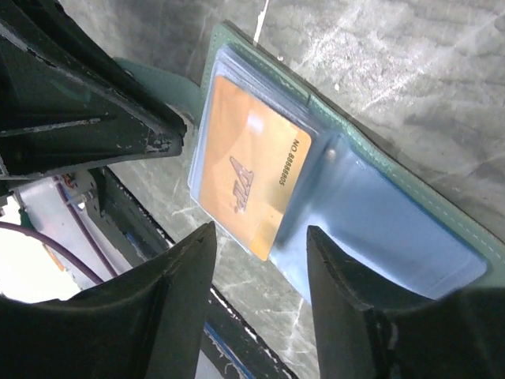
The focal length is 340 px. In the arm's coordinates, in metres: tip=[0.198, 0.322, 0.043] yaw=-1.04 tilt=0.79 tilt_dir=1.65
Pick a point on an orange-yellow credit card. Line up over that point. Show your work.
Orange-yellow credit card: at (258, 146)
Spot straight below the gripper: (284, 214)
Offset right in the picture ≈ -0.015 m
Offset up in the picture ≈ 0.031 m
Picture right, in the arm's axes = (cos(yaw), sin(yaw)) = (cos(-1.04), sin(-1.04)) = (0.506, -0.862)
Picture up, in the arm's axes = (-sin(yaw), cos(yaw)) = (0.862, 0.506)
Move = offset right × picture right + offset up × picture up = -0.015 × (0.506, -0.862) + 0.031 × (0.862, 0.506) = (0.019, 0.029) m
New position = tip + move = (0.198, 0.322) + (0.019, 0.029) = (0.217, 0.351) m
Distance to move = √(0.019² + 0.029²) = 0.035 m
Lined up already (within 0.02 m)? 0.035 ≥ 0.02, so no
